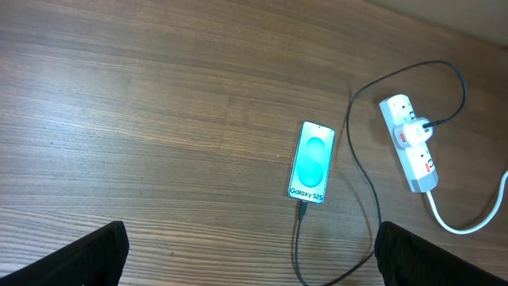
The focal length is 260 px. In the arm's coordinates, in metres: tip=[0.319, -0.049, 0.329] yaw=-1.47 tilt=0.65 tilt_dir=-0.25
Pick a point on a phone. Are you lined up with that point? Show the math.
Phone: at (313, 156)
Spot straight below the gripper: (199, 193)
Gap right in the image: about 0.206 m
Gap up in the image: about 0.070 m
Image right, in the arm's axes = (cos(yaw), sin(yaw)) = (cos(-1.47), sin(-1.47)) = (0.101, -0.995)
Image up, in the arm's axes = (-sin(yaw), cos(yaw)) = (0.995, 0.101)
Move = gap right * image right + gap up * image up = 0.206 * (0.101, -0.995) + 0.070 * (0.995, 0.101) = (0.090, -0.198) m
Target = tip + move = (0.319, -0.049) + (0.090, -0.198) = (0.409, -0.247) m
Distance to move = sqrt(0.090^2 + (-0.198)^2) = 0.217 m
Lined up (within 0.02 m)? 0.217 >= 0.02, so no
